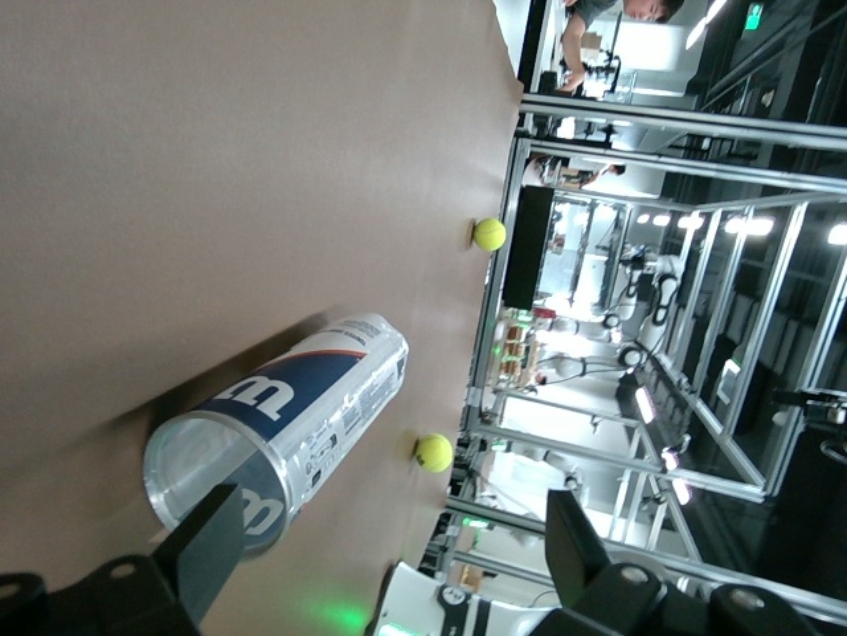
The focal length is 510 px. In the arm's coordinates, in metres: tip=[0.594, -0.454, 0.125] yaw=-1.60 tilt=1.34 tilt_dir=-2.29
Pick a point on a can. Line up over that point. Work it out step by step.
Can: at (274, 433)
Spot straight below the gripper: (66, 425)
Gap right in the picture ≈ 0.039 m
Gap up in the picture ≈ -0.038 m
Picture right, in the arm's axes = (cos(yaw), sin(yaw)) = (cos(-1.60), sin(-1.60)) = (-0.029, -1.000)
Picture up, in the arm's axes = (-sin(yaw), cos(yaw)) = (1.000, -0.029)
Move = gap right × picture right + gap up × picture up = 0.039 × (-0.029, -1.000) + (-0.038) × (1.000, -0.029) = (-0.039, -0.038) m
Target = tip + move = (0.594, -0.454) + (-0.039, -0.038) = (0.555, -0.492) m
Distance to move = √((-0.039)² + (-0.038)²) = 0.054 m
Lined up before moving (within 0.02 m)? 0.054 ≥ 0.02, so no
